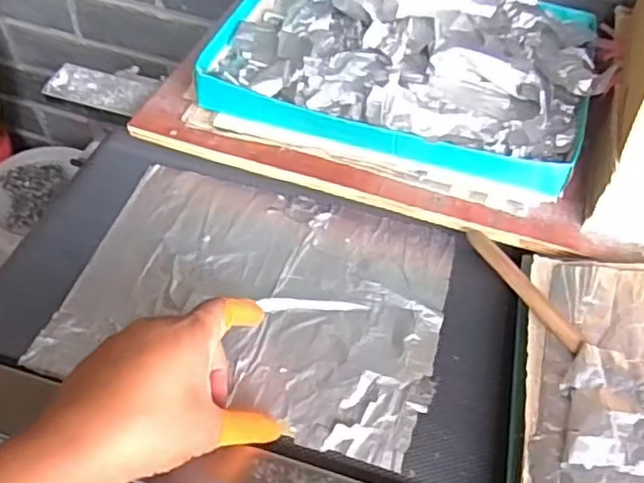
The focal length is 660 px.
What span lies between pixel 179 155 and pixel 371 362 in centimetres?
23.7

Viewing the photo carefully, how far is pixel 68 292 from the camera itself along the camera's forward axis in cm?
46.6

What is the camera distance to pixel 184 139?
1.737ft

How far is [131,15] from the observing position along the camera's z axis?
81.0cm

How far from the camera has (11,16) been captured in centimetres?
89.3

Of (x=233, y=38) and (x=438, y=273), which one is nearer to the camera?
(x=438, y=273)

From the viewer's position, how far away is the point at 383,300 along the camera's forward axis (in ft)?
1.52

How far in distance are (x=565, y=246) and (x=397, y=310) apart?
12.9cm

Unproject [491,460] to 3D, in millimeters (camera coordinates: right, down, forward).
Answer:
(105, 135, 392)

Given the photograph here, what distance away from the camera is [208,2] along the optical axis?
745mm

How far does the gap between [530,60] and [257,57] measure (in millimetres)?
217

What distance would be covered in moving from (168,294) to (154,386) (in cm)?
14.2

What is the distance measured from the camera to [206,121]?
1.776 feet

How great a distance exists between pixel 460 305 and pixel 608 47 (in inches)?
9.95

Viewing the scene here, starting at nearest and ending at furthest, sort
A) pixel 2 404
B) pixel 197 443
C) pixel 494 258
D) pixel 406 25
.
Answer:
pixel 197 443 → pixel 2 404 → pixel 494 258 → pixel 406 25

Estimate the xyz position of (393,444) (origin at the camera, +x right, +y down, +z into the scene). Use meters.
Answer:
(0.045, 0.126, 0.399)

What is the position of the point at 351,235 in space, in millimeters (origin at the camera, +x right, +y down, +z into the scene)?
(23, -4, 502)

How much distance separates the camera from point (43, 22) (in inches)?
34.01

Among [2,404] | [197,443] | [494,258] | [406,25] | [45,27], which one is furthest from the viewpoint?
[45,27]

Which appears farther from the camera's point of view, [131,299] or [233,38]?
[233,38]

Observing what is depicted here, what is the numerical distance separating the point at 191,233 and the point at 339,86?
0.520ft

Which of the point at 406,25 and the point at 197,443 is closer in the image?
the point at 197,443

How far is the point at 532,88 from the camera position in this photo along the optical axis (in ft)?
1.61
